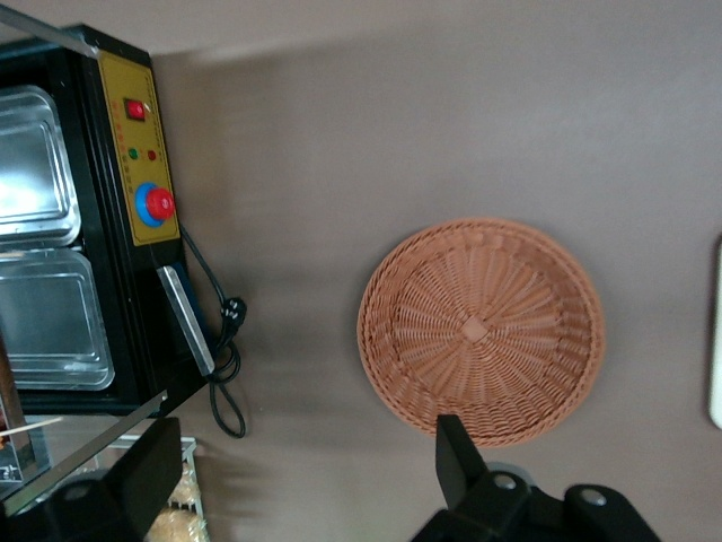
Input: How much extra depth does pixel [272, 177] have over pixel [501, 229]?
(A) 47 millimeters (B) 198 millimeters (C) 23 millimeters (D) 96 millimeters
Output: D
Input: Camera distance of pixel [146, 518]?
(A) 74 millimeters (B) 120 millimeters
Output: B
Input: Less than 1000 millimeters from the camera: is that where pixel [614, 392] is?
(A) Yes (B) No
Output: A
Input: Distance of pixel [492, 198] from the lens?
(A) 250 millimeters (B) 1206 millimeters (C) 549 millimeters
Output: C
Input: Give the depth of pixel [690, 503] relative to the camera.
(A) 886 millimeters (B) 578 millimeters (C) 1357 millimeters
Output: B
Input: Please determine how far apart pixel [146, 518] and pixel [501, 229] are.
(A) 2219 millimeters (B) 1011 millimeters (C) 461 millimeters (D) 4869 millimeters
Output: C
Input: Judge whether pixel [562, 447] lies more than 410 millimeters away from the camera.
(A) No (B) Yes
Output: B
